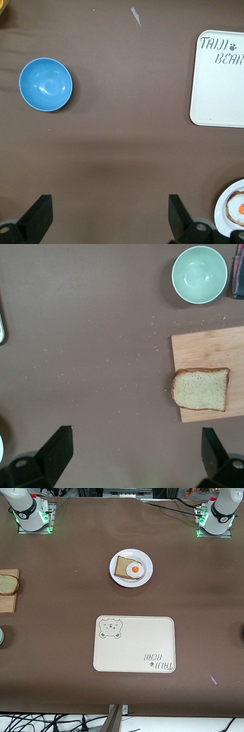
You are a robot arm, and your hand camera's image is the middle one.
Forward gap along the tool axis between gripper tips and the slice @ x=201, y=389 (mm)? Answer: ~381 mm
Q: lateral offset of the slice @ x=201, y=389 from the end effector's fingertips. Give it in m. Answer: right by 0.134 m
